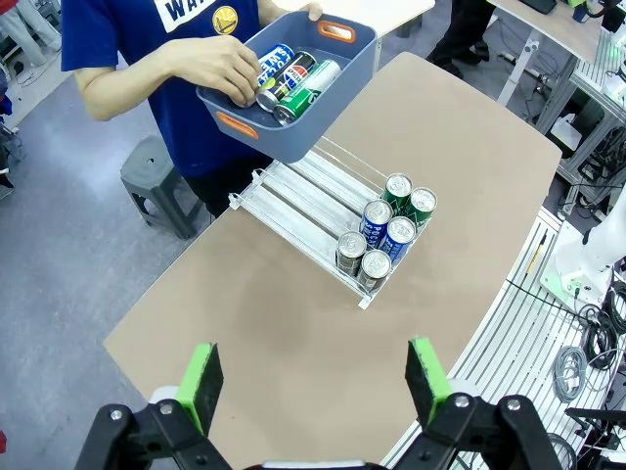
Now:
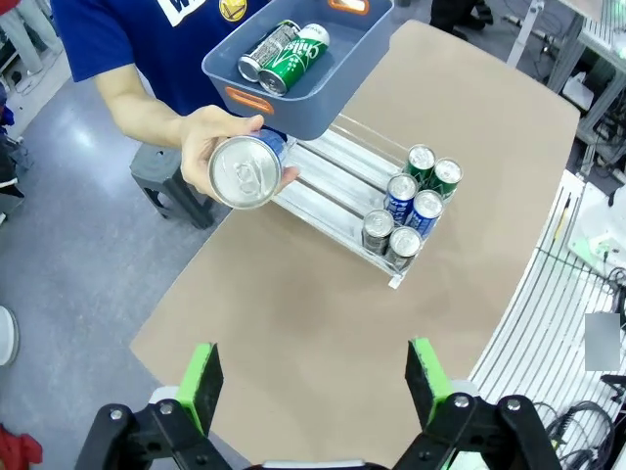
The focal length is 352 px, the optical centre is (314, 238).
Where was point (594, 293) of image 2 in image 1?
[563, 328]
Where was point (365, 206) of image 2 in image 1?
[341, 227]
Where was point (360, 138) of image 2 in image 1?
[343, 163]
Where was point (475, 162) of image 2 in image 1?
[453, 194]
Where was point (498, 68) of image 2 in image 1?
[485, 105]
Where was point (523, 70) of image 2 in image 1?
[513, 107]
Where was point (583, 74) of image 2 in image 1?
[572, 115]
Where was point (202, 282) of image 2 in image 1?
[180, 288]
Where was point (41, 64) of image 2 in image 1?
[44, 58]
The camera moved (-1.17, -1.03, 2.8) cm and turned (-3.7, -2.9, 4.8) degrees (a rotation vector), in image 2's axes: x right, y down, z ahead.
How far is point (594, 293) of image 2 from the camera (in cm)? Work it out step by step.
In image 1: (563, 328)
Lens distortion: too large to triangulate
Depth ≈ 73.6 cm
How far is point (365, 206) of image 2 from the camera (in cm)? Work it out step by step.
In image 1: (341, 227)
Lens distortion: small
With the camera's turn undone = (341, 227) rotated by (3.7, 2.9, -4.8) degrees = (357, 201)
Shift in x = 357 - 365 = -8 px, too small to triangulate
Depth ≈ 72.2 cm
